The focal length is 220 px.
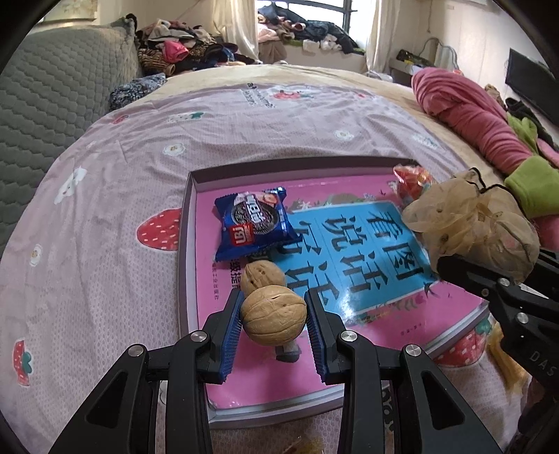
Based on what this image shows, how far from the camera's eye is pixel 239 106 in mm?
390

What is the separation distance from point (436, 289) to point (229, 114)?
427mm

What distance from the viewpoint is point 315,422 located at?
107 millimetres

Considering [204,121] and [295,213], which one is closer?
[295,213]

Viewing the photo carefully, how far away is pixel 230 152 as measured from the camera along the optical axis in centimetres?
26.8

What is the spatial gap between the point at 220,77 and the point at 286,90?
0.506 m

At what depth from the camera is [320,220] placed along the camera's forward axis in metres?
0.209

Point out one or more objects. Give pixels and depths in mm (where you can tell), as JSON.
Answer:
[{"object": "pink box lid", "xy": [190, 223], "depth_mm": 187}, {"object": "pale pink strawberry-print sheet", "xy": [104, 195], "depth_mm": 222}, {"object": "walnut", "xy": [273, 315], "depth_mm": 94}, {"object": "blue cookie packet", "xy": [254, 221], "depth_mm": 175}, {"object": "pink rolled blanket", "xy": [465, 111]}]

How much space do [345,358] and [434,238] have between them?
8.8 centimetres

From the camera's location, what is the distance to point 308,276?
174 mm

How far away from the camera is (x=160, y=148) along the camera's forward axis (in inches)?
11.04

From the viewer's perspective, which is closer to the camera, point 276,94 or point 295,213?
point 295,213

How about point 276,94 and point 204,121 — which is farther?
point 276,94

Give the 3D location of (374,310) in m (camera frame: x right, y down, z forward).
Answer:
(0.080, 0.058, 0.155)

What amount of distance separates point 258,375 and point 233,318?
66 millimetres

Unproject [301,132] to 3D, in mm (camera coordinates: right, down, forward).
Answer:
(40, -171, 312)

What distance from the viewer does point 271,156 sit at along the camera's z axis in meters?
0.259

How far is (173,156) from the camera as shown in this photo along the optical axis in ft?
0.872
